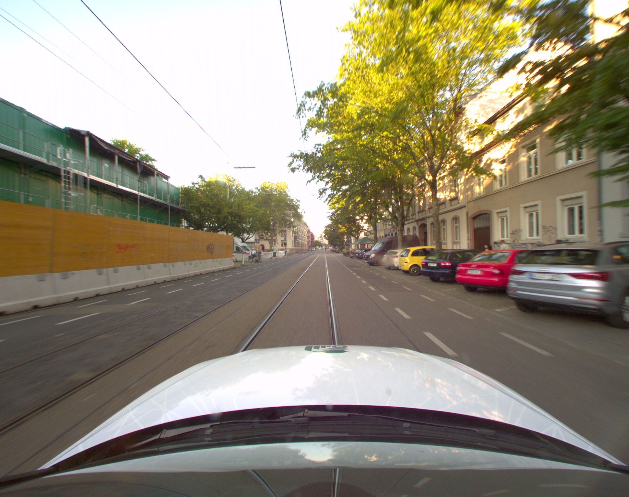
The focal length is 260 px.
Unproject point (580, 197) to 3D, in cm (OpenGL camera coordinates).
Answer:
(1123, 212, -1063)

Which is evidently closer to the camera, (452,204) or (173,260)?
(173,260)

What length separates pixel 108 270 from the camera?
34.8 ft

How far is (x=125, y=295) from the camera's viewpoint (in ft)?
33.4

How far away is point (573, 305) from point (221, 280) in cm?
1348

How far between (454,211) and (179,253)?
20.3 meters

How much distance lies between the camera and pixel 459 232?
67.0 feet

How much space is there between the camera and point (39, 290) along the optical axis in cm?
805

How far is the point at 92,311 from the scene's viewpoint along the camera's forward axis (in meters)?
7.34

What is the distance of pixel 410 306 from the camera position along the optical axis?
6798 mm

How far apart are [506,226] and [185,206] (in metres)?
29.5

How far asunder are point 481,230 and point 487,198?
226 cm

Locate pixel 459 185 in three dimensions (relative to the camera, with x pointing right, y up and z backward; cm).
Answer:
(1133, 484, -2004)

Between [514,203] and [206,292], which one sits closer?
[206,292]

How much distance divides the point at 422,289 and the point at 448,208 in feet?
48.6

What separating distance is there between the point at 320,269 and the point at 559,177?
14.2 m

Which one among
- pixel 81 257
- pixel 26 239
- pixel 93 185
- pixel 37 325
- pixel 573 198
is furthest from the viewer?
pixel 93 185

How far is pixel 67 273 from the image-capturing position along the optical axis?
8.93m

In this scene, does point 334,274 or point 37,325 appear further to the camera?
point 334,274

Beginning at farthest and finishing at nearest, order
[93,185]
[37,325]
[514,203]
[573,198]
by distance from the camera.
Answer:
[93,185]
[514,203]
[573,198]
[37,325]

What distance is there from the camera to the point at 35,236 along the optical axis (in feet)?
26.1

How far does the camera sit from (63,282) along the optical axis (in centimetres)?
880

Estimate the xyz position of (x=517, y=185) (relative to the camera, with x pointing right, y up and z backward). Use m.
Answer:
(11.13, 3.39, -13.90)
